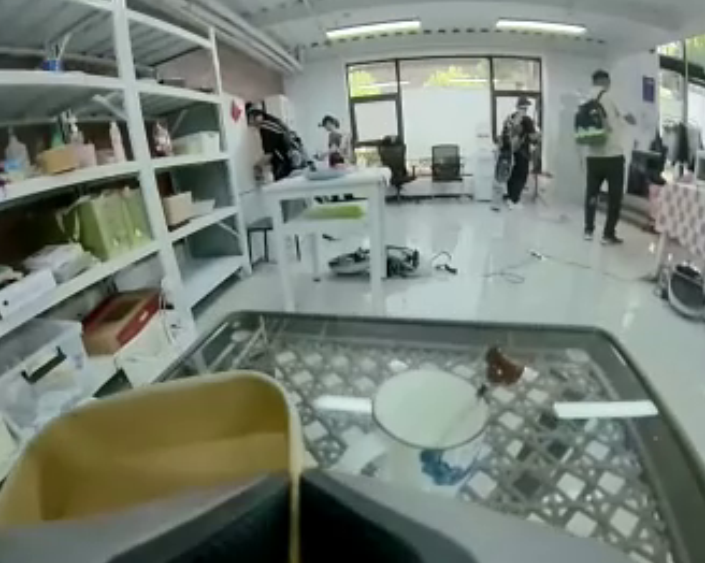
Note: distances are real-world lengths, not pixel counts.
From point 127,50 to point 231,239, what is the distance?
166.4 cm

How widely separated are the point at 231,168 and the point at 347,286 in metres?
1.319

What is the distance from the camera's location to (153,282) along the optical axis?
7.070 ft

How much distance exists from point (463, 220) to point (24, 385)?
438.9 cm

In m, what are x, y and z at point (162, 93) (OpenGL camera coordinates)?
(-1.033, 1.105, -1.533)

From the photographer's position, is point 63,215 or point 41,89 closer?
point 41,89

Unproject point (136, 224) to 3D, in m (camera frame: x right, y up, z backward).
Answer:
(-1.088, 0.315, -1.431)

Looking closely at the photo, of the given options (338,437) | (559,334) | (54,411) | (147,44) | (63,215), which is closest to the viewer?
(338,437)

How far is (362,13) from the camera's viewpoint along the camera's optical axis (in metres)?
3.854

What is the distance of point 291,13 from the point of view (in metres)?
3.586

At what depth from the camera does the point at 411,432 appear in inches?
7.28

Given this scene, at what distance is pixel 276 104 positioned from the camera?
4.506m

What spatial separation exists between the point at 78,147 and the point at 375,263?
4.951ft

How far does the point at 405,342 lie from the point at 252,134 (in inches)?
125.16

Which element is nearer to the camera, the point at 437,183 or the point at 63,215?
the point at 63,215

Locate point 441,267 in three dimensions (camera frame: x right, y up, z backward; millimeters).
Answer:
(723, 116, -2655)

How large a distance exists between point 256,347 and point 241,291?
81.60 inches

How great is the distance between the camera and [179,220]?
1.753 metres

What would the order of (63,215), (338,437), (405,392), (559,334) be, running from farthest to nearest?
1. (63,215)
2. (559,334)
3. (338,437)
4. (405,392)

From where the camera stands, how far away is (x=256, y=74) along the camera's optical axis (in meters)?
4.426

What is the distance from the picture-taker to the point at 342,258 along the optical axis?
8.770ft

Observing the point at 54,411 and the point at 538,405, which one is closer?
the point at 538,405

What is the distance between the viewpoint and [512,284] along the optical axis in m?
2.280
